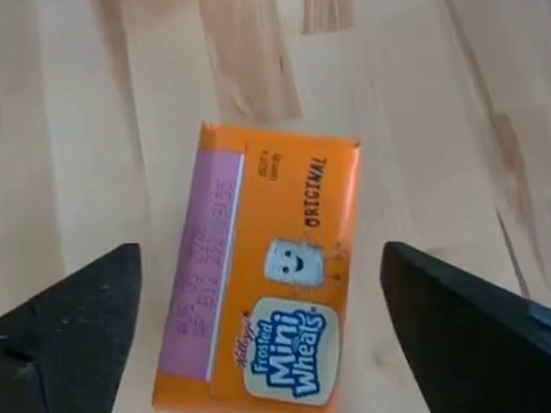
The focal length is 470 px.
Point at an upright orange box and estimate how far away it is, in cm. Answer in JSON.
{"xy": [261, 285], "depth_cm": 11.0}
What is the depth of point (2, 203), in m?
0.24
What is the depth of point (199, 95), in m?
0.25
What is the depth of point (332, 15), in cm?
26.6
